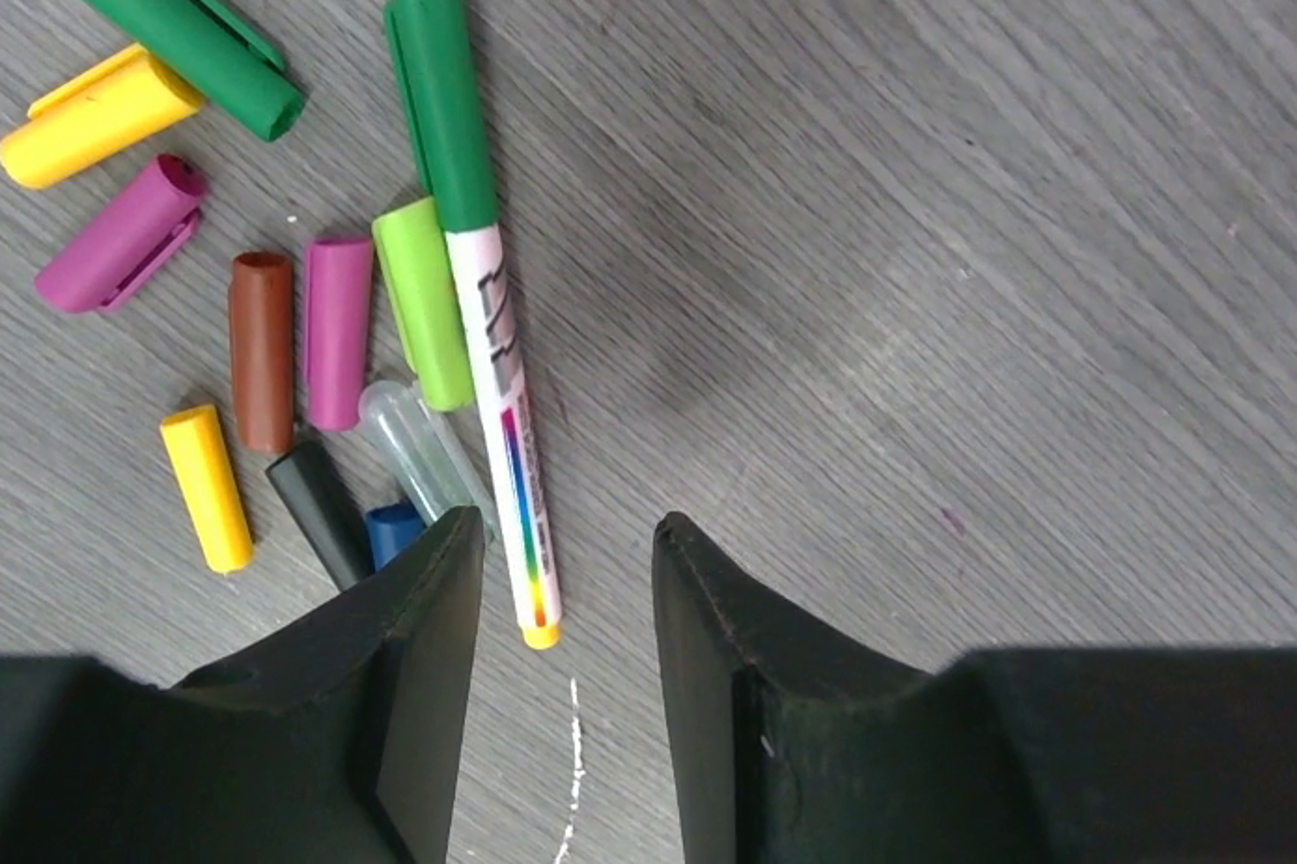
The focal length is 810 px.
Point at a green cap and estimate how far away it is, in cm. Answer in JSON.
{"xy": [426, 13], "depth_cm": 12.8}
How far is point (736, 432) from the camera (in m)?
0.167
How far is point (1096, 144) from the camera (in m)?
0.133
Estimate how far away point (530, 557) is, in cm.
17.7
